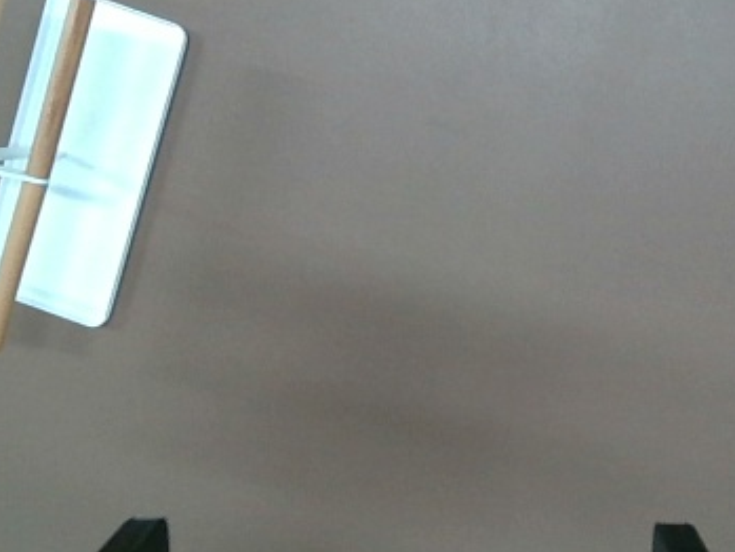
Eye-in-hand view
Between point 32,371 and point 559,171, which is nearer the lens?
[A] point 559,171
[B] point 32,371
Answer:
A
Estimate how far from the lens point 538,220 is.
[A] 139 millimeters
[B] 67 millimeters
[C] 285 millimeters
[D] 586 millimeters
Answer:
D
How far off is point 352,239 from whoever took this picture?
[A] 931 millimeters
[B] 614 millimeters
Answer:
B
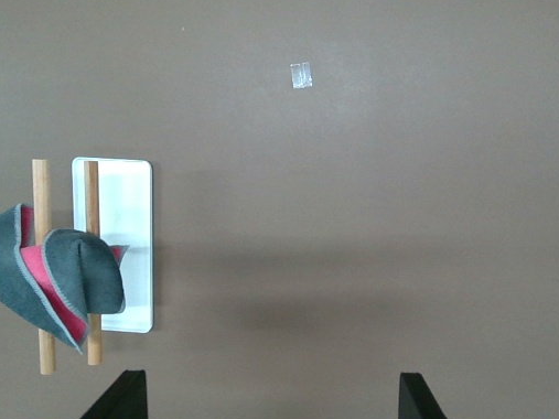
Between point 50,253 and point 388,131, which is nearer the lens?
[A] point 388,131
[B] point 50,253
Answer:
B
Estimate how far from the lens point 258,254 is.
[A] 579 millimeters
[B] 279 millimeters
[C] 402 millimeters
Answer:
A
How far off is point 504,87 from whoever took this picture?
[A] 518 millimeters
[B] 1085 millimeters
Answer:
A
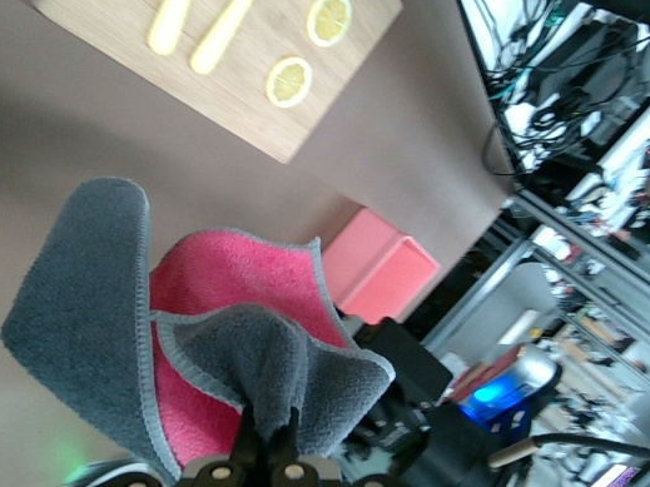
Between point 11,362 and point 499,485, which is nearer the lens?
[A] point 11,362
[B] point 499,485
Answer:
B
Estimate how far from the lens point 529,113 is.
[A] 4595 millimeters
[B] 2847 millimeters
[C] 1764 millimeters
[D] 1093 millimeters
Answer:
D
How far off is point 430,416 from whoever took this picture?
[A] 330 millimeters
[B] 151 millimeters
Answer:
A
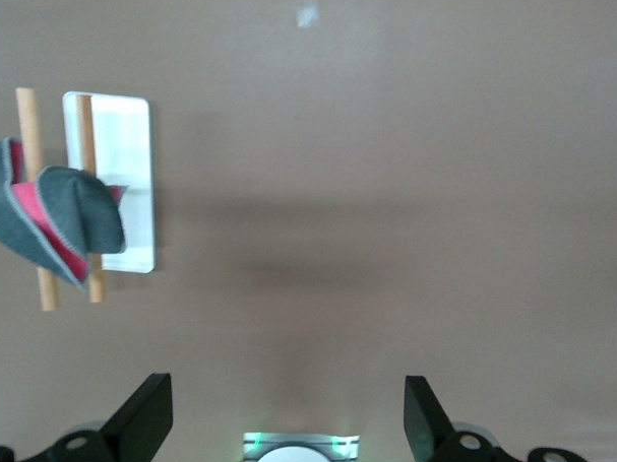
Between point 455,55 and point 17,377, which is nearer the lens?
[A] point 17,377
[B] point 455,55
Answer:
B
Estimate how far from the lens point 507,222 is.
[A] 545 millimeters
[B] 1100 millimeters
[C] 270 millimeters
Answer:
A
How far off is point 469,412 from whoever took this picture?
[A] 640 millimeters
[B] 297 millimeters
[C] 138 millimeters
Answer:
A
